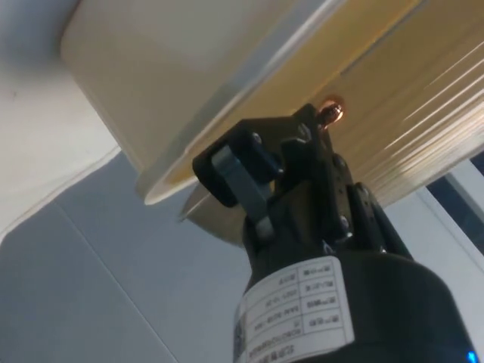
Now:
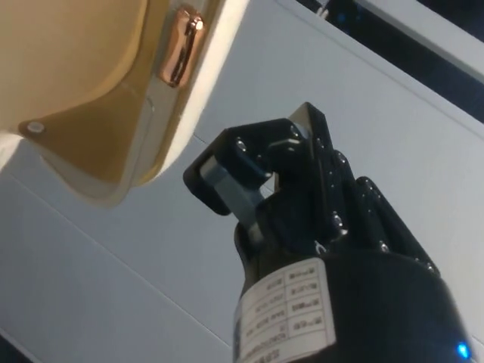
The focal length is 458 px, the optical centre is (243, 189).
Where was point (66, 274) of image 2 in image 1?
[42, 260]
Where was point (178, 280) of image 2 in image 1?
[153, 295]
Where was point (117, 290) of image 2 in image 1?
[89, 289]
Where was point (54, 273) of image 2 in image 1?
[29, 255]
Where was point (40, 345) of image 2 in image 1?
out of view
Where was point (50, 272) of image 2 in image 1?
[26, 254]
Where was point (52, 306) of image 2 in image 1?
[17, 288]
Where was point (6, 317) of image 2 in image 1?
out of view
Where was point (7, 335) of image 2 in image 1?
out of view
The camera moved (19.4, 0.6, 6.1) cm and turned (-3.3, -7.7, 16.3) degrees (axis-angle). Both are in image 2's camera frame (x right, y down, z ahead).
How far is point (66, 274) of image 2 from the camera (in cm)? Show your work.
In image 1: (42, 260)
Lens distortion: small
Corrected for the turn = (42, 260) rotated by (3.3, 7.7, -16.3) degrees = (135, 273)
Disparity in x = 135 - 66 = 69 px
Pixels from centre = 135 - 243 = -108 px
Depth = (focal length × move right - pixels from centre × move ahead) / disparity = (458 × 19.4 - (-108) × 6.1) / 69 = (8885.2 - (-658.8)) / 69 = 9544 / 69 = 138.3 cm
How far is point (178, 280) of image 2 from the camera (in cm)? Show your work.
In image 1: (153, 295)
Lens distortion: small
Corrected for the turn = (153, 295) rotated by (3.3, 7.7, -16.3) degrees = (244, 278)
Disparity in x = 244 - 178 = 66 px
Pixels from centre = 244 - 243 = 1 px
Depth = (focal length × move right - pixels from centre × move ahead) / disparity = (458 × 19.4 - 1 × 6.1) / 66 = (8885.2 - 6.1) / 66 = 8879.1 / 66 = 134.5 cm
